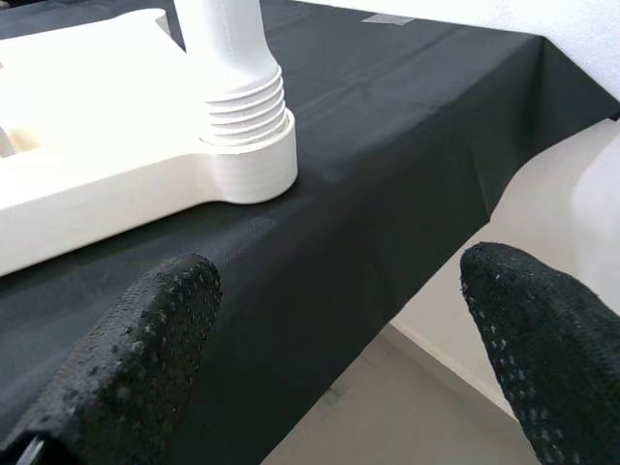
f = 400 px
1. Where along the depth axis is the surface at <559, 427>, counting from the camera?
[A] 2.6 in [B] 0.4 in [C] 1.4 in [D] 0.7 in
A
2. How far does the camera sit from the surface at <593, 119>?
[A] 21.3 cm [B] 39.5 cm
B
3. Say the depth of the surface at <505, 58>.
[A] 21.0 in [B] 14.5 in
B
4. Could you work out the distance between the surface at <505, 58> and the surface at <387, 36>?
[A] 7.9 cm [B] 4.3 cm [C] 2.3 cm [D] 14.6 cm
D
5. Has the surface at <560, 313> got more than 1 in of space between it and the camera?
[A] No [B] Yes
B
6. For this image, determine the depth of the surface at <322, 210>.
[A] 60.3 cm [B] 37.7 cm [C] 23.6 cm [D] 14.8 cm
C
